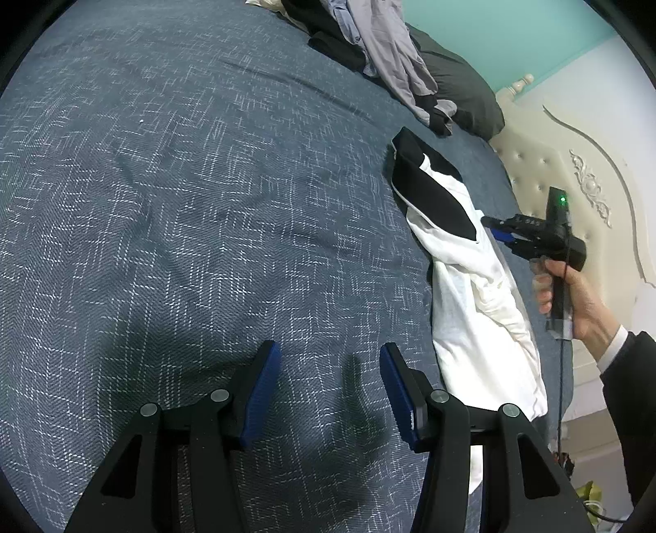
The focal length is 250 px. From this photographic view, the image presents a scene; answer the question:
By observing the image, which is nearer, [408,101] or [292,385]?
[292,385]

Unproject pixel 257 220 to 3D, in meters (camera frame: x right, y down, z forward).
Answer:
(-0.040, -0.034, 0.137)

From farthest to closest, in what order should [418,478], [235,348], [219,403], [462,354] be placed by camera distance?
[462,354] → [418,478] → [235,348] → [219,403]

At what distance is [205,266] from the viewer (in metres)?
0.11

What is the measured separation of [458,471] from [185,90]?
0.24 metres

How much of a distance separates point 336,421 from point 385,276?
10.9 centimetres

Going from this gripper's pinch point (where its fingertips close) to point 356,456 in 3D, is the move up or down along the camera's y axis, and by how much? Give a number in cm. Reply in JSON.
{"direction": "down", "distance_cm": 6.4}

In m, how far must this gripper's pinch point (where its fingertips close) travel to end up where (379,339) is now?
0.05

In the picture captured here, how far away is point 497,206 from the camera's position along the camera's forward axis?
1.970 feet

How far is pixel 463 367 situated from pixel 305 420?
0.15m

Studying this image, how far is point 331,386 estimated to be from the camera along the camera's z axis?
5.10 inches

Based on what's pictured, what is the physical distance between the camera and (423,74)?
0.43 m

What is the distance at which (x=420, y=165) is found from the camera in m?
0.22

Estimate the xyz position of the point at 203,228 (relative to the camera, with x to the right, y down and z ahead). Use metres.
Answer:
(-0.064, -0.026, 0.116)

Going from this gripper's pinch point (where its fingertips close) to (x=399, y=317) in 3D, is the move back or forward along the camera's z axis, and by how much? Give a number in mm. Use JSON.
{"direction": "forward", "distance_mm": 51}

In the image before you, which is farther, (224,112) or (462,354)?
(462,354)

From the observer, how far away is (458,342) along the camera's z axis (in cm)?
19.1

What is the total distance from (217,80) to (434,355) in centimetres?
29.3

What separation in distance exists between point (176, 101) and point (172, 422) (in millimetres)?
179

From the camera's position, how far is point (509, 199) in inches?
30.40

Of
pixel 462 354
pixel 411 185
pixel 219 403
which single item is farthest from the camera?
pixel 411 185

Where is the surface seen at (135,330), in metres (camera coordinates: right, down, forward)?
(-0.081, 0.021, 0.082)

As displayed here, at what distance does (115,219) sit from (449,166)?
331 millimetres

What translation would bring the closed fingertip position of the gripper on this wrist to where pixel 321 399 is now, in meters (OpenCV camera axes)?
(-0.003, 0.028, -0.008)

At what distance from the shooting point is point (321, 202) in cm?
17.0

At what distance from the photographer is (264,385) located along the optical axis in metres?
0.09
